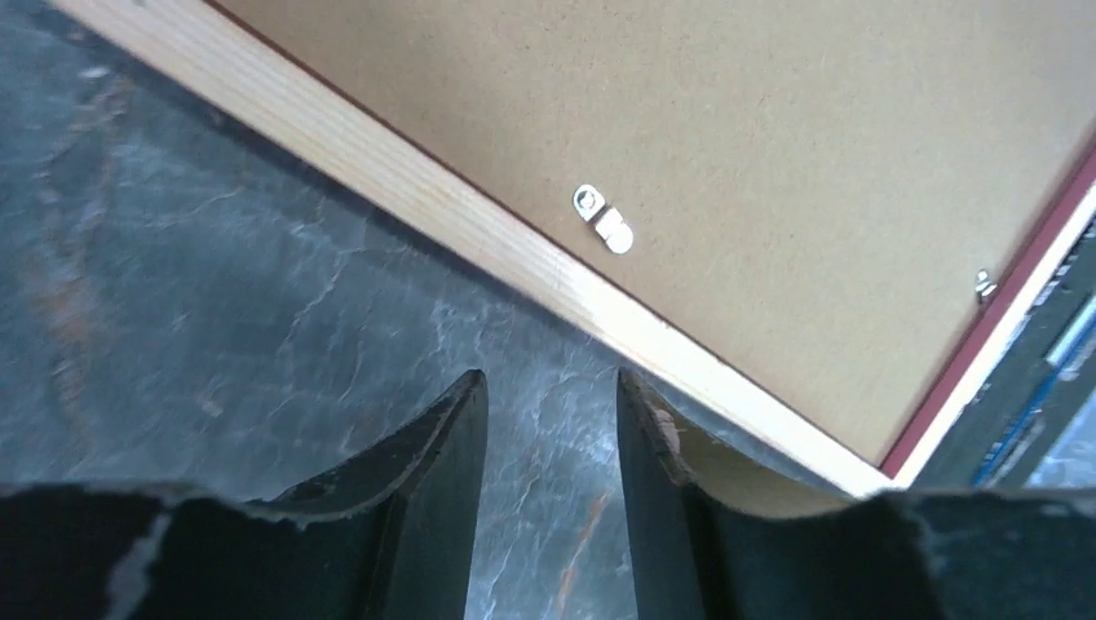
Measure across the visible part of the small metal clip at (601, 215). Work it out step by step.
Physical size ~ 2.5 cm
Opposite edges: (578, 189), (629, 247)
Size in the image = sqrt((629 - 578)**2 + (247 - 189)**2) = 77 px
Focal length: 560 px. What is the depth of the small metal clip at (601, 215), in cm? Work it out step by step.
Distance from the camera = focal length * physical size / size in the image = 560 * 2.5 / 77 = 18.2 cm
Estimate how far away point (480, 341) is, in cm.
16.8
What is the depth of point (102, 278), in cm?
12.5
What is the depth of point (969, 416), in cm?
30.3
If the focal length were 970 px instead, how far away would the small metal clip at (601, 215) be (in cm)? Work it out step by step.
Distance from the camera = focal length * physical size / size in the image = 970 * 2.5 / 77 = 31.5 cm
